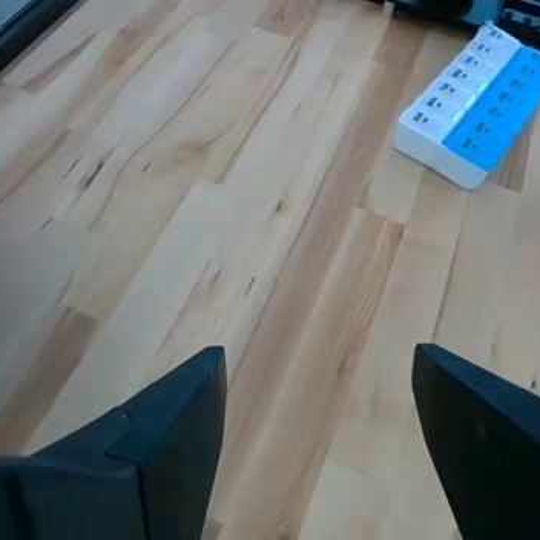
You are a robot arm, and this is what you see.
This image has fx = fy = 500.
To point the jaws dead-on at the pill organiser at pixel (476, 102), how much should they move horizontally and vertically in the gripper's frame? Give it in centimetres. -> 17 right, 6 up
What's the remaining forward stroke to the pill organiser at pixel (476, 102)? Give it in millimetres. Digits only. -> 389
